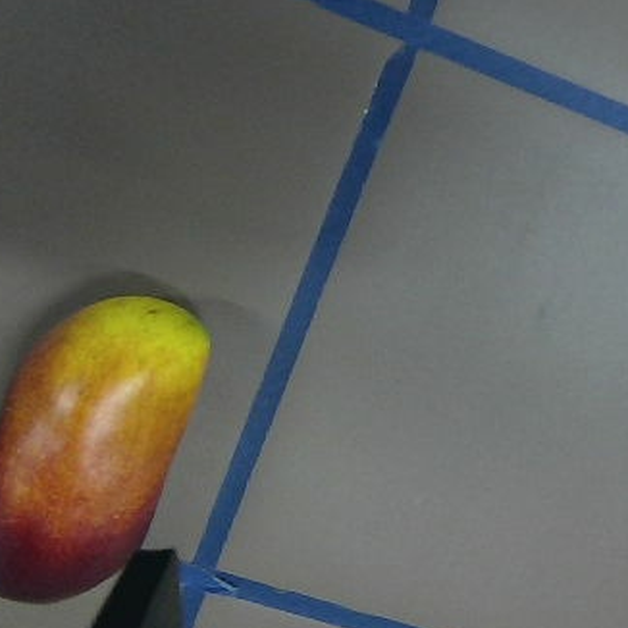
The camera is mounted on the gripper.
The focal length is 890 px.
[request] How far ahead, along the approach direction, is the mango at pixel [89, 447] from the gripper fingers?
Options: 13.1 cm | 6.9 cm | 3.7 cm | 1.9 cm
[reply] 13.1 cm
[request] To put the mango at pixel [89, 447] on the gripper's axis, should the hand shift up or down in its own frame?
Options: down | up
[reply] down
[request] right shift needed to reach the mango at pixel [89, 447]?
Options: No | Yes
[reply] No
